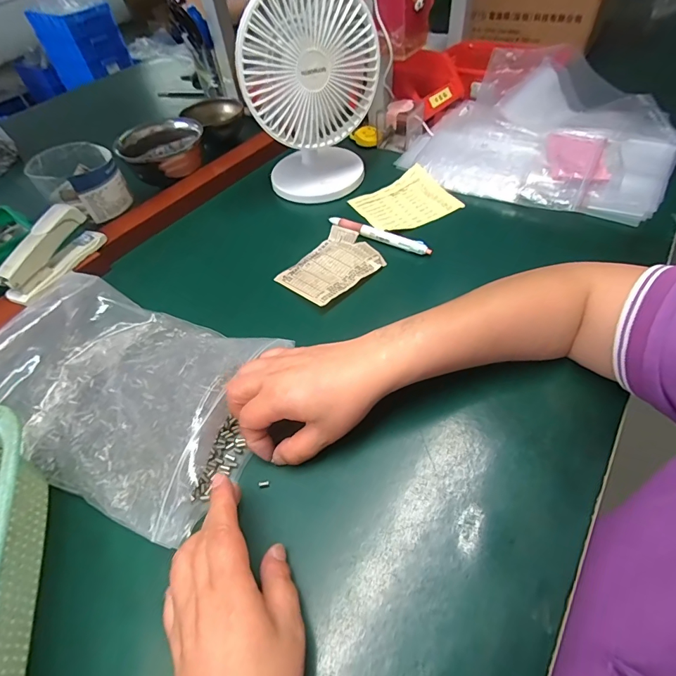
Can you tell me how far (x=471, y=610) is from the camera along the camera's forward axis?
0.241 meters

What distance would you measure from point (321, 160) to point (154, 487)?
508 mm

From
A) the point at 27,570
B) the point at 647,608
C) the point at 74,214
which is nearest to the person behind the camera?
the point at 647,608

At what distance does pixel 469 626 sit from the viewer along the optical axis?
0.236 metres

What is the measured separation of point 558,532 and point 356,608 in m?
0.148

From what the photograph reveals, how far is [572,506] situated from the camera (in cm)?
27.3

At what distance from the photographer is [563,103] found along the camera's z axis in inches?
23.54

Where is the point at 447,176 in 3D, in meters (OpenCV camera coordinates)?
(0.152, -0.224, 0.548)

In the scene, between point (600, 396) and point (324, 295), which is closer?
point (600, 396)

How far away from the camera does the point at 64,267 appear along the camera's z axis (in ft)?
1.553

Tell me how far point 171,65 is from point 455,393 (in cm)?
120.9

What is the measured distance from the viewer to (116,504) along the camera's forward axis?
0.298 metres

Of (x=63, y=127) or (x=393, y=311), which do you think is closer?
(x=393, y=311)

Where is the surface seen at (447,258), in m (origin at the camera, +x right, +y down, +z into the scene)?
(0.135, -0.097, 0.481)

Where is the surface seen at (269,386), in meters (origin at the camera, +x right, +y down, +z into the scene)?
(-0.051, 0.036, 0.291)

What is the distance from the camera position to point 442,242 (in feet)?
1.592

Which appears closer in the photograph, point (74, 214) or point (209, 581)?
point (209, 581)

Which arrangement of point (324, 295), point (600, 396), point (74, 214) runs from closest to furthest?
1. point (600, 396)
2. point (324, 295)
3. point (74, 214)

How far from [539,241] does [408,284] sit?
184mm

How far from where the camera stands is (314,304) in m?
0.420

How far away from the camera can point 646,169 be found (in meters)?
0.503

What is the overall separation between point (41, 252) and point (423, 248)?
43.6 cm

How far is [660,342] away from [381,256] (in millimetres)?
282
